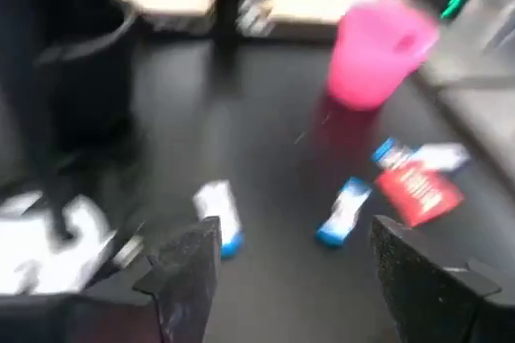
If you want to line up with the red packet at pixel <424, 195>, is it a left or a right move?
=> right
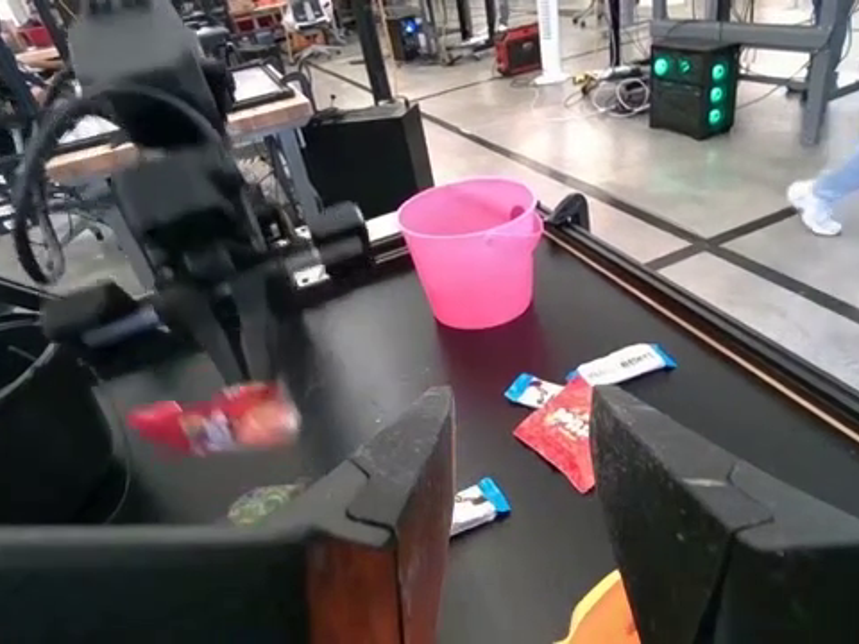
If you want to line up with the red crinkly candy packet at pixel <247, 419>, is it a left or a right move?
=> left
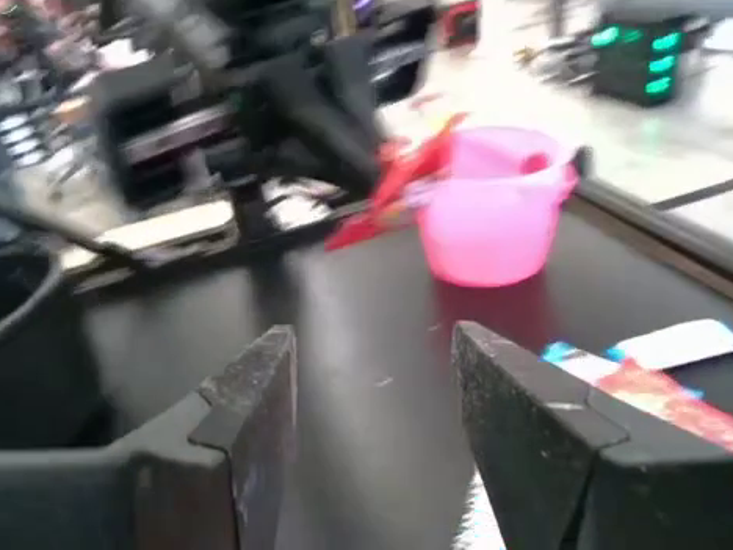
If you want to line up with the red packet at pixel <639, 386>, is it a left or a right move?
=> right
